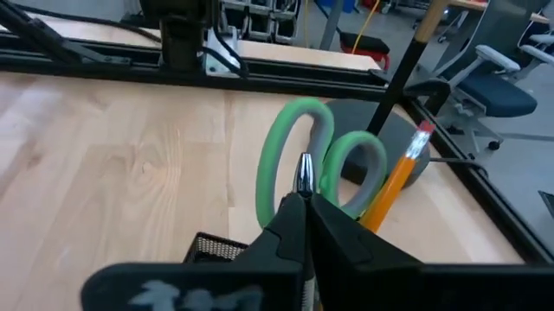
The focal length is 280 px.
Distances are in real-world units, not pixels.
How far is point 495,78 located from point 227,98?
214.7 cm

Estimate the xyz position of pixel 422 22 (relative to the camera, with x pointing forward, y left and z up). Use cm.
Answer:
(26.9, -14.0, 13.0)

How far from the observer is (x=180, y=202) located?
0.26m

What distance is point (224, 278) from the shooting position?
0.112ft

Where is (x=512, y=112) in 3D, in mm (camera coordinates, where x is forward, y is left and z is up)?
(1634, -1383, 258)

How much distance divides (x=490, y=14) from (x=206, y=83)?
1956 millimetres

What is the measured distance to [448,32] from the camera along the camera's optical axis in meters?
3.43

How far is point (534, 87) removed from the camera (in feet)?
9.75

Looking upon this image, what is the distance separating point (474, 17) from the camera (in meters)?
2.06

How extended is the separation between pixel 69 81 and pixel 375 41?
86.24 inches

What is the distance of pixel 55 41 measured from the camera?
1.098 feet

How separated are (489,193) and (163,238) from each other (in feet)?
1.17

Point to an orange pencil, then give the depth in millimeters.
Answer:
(394, 186), 144 millimeters

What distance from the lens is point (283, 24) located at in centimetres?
187.5

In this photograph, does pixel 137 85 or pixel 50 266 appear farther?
pixel 137 85

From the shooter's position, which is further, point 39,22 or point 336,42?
point 336,42

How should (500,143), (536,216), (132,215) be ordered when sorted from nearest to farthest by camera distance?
(132,215) < (536,216) < (500,143)

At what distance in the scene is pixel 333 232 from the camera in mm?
72
